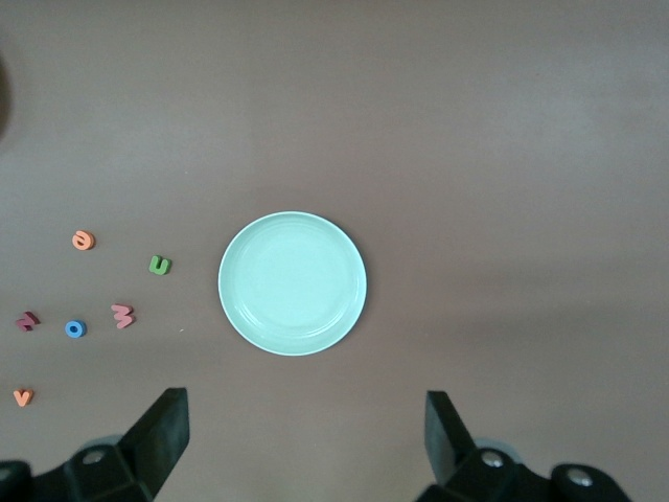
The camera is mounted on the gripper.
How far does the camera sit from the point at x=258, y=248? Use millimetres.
Its depth is about 553 millimetres.
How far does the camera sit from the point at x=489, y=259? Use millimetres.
Its depth is about 557 millimetres.
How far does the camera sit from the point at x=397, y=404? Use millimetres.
Its depth is about 593 millimetres.
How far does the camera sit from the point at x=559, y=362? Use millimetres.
Its depth is about 578 millimetres.
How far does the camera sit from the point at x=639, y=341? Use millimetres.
Its depth is about 570 millimetres.
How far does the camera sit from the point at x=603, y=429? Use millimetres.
Its depth is about 592 millimetres.
